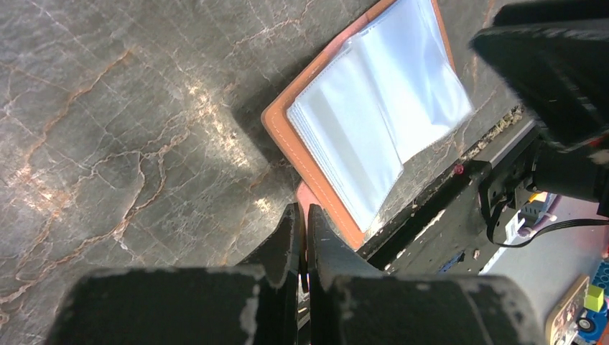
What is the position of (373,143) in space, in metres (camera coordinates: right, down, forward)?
(0.039, -0.019, 0.189)

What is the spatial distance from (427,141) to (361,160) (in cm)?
7.1

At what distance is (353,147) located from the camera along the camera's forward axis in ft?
0.59

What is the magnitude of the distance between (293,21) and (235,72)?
1.69 inches

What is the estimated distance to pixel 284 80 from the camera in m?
0.17

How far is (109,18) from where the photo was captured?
0.12 m

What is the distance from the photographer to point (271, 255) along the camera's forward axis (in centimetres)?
8.6

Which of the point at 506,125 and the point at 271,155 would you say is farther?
the point at 506,125

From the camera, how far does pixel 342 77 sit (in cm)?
17.0

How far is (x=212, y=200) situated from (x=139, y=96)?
5.9 cm

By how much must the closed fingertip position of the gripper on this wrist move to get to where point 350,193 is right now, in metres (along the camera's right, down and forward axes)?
(0.026, -0.007, 0.032)

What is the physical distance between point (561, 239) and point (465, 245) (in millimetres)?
284

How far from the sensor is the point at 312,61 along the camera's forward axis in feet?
0.56

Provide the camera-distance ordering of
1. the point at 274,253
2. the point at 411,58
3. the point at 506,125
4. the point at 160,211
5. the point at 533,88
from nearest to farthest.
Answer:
the point at 274,253 < the point at 160,211 < the point at 533,88 < the point at 411,58 < the point at 506,125

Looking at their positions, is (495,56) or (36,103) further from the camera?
(495,56)

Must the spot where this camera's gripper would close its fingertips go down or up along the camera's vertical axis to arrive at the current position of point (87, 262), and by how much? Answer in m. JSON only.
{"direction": "down", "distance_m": 0.021}

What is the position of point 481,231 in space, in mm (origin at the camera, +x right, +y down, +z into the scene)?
(179, 60, 322)

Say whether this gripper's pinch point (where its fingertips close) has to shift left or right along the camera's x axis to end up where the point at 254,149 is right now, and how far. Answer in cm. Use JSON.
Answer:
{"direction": "left", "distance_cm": 2.7}

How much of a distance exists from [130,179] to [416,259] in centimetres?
23.0

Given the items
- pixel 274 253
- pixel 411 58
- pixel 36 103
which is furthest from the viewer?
pixel 411 58

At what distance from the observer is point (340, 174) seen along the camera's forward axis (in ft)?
0.57

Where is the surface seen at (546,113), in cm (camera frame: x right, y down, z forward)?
(13.1, -3.4, 17.0)

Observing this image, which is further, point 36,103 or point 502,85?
point 502,85

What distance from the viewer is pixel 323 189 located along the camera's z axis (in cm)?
16.9

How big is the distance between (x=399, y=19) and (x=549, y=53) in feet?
0.27

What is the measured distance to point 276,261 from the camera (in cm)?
8.2

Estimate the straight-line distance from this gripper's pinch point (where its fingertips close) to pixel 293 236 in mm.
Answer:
46
